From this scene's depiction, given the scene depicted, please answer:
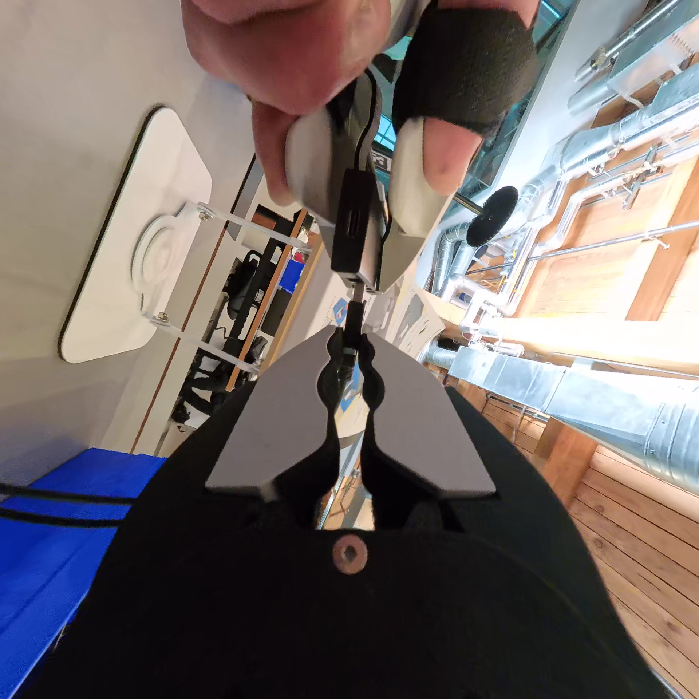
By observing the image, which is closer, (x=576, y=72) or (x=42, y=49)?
(x=42, y=49)

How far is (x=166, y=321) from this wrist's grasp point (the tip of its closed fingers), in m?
0.285

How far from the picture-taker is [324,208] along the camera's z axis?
119 millimetres

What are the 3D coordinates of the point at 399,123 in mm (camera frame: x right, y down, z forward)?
(16, -71, 92)

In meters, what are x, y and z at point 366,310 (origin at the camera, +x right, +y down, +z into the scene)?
(0.023, -0.053, 0.399)

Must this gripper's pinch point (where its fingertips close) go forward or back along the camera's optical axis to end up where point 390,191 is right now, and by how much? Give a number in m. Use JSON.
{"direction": "back", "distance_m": 0.043}

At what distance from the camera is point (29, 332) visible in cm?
19.6

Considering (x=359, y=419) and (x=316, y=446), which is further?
(x=359, y=419)

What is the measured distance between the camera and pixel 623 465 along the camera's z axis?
2057 millimetres

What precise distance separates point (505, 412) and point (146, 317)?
348.9 cm

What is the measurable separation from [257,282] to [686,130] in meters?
3.232

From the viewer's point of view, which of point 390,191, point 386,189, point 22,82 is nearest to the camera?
point 390,191

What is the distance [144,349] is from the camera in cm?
38.7

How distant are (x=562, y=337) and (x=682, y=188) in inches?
53.79

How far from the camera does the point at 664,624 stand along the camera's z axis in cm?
163.0

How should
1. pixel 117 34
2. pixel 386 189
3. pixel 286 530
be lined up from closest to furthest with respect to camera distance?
pixel 286 530 < pixel 117 34 < pixel 386 189

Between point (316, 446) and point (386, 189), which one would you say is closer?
point (316, 446)

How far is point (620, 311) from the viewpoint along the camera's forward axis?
217.3 cm

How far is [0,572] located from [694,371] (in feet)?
8.163

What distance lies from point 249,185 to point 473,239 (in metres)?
1.849

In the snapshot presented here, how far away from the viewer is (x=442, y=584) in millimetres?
47

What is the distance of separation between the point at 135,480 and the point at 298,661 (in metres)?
0.360

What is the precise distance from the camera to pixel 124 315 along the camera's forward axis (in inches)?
11.62

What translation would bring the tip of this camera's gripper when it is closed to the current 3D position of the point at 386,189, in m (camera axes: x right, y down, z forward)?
(0.189, -0.805, 1.344)

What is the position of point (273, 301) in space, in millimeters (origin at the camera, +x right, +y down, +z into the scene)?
(-521, -330, 2021)

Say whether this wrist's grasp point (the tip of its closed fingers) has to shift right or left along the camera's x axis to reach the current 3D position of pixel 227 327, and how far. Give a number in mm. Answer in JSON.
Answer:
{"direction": "left", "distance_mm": 1464}

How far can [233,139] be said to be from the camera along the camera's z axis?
0.391 meters
